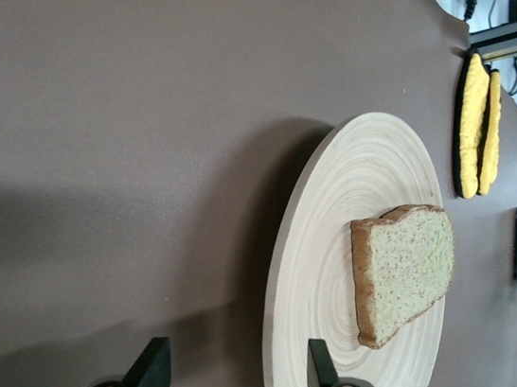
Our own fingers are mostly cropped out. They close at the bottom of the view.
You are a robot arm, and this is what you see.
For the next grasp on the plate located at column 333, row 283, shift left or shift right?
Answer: right
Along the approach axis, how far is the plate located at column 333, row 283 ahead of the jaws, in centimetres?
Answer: 14.0 cm
